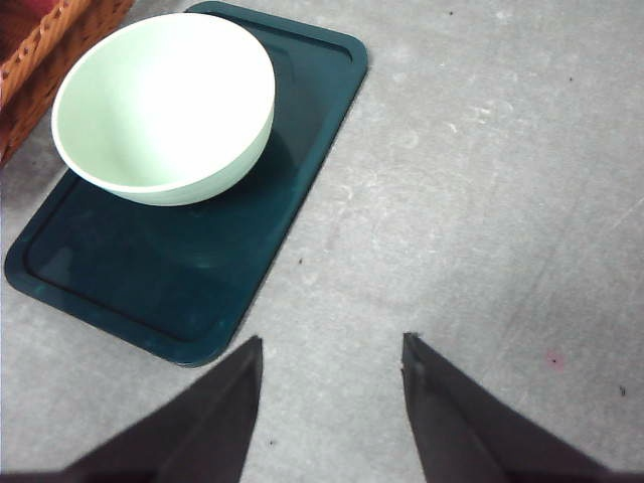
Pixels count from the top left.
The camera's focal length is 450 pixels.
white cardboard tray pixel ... Not found
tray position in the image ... (201, 273)
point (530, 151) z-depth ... 314 mm
